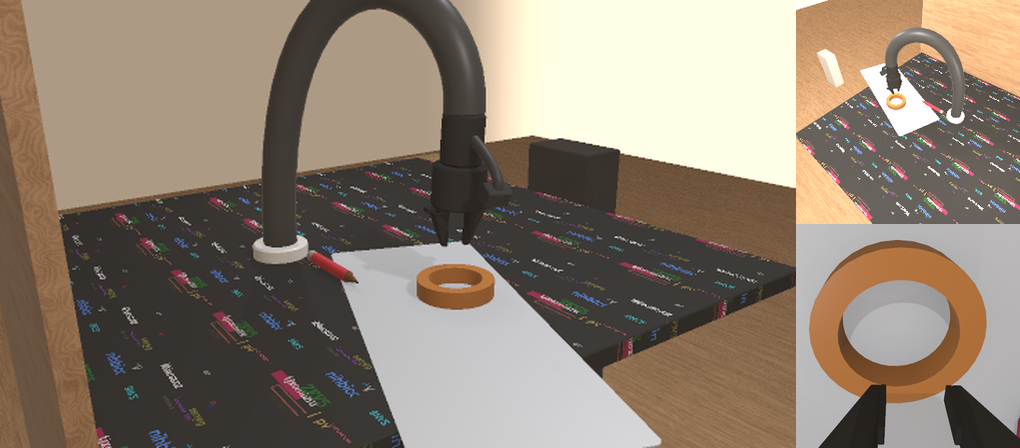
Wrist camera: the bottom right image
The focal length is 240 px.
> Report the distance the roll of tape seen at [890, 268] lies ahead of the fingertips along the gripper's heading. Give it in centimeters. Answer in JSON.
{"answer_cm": 4.8}
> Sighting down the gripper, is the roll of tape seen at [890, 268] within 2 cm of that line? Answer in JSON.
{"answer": false}
